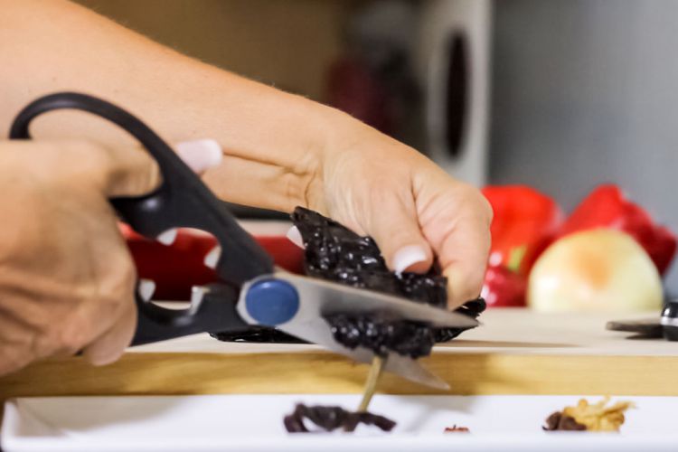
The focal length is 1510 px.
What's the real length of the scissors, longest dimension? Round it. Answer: About 0.20 m, I think.
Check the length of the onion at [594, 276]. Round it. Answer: I'd put the onion at [594, 276] at 0.08 m.
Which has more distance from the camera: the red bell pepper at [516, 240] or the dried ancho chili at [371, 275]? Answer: The red bell pepper.
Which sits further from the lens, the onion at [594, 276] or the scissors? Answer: My answer is the onion.
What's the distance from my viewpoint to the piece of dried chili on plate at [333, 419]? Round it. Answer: Roughly 0.62 m.
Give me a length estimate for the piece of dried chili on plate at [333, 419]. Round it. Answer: I'd put the piece of dried chili on plate at [333, 419] at 0.05 m.
